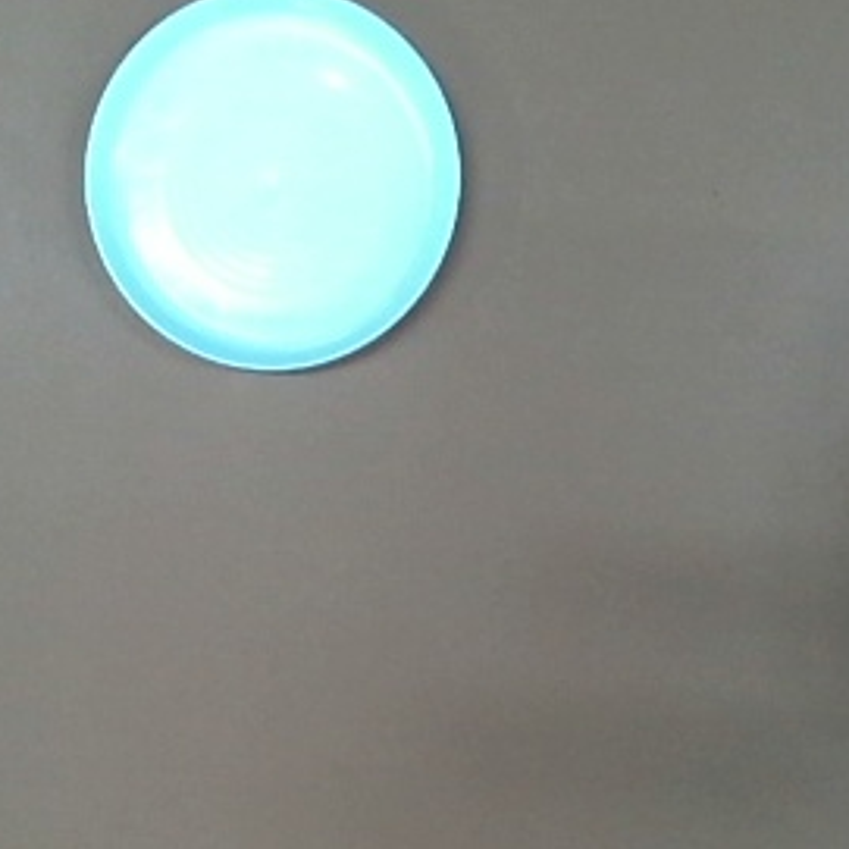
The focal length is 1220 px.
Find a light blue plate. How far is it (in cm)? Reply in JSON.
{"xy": [277, 151], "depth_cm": 60.3}
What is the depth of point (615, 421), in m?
0.622
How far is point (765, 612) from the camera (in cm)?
63.2
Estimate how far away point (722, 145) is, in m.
0.603
